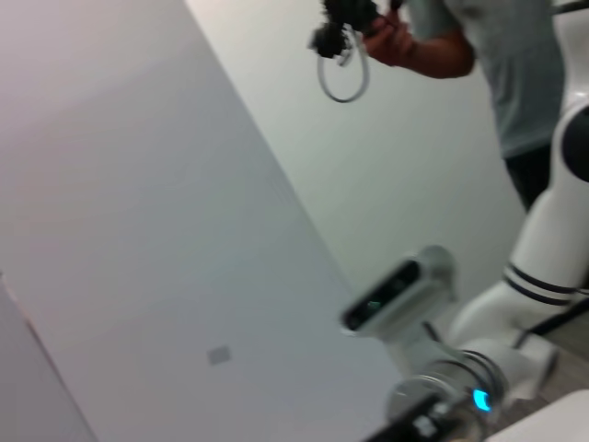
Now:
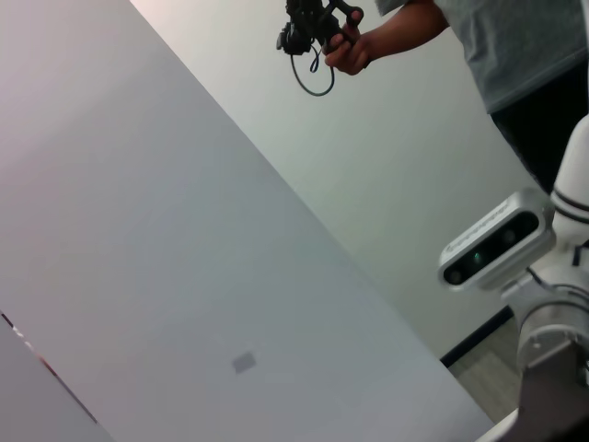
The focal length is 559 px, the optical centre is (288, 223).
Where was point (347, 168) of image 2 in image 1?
[357, 185]
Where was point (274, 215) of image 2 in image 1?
[277, 216]
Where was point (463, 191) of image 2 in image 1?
[466, 229]
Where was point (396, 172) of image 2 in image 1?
[404, 198]
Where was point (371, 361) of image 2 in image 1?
[344, 375]
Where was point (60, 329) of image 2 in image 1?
[49, 287]
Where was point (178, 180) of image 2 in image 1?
[190, 164]
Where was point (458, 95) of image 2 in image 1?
[479, 134]
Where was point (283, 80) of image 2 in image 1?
[311, 88]
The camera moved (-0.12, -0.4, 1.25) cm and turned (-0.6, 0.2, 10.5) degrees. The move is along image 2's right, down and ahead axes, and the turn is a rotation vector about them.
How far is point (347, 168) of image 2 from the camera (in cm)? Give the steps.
Match in image 1: (357, 185)
Lens distortion: small
With the camera's turn undone = (357, 185) rotated by (0.6, -0.2, -10.5) degrees = (346, 167)
Parallax in x = 346 - 347 = -1 px, too small to triangulate
Estimated depth ≈ 242.5 cm
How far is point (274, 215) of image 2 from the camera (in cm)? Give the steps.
Match in image 1: (277, 216)
Lens distortion: small
With the camera's turn undone = (277, 216) rotated by (0.6, -0.2, -10.5) degrees = (273, 212)
Parallax in y = 212 - 215 = -3 px, too small to triangulate
Estimated depth ≈ 77.8 cm
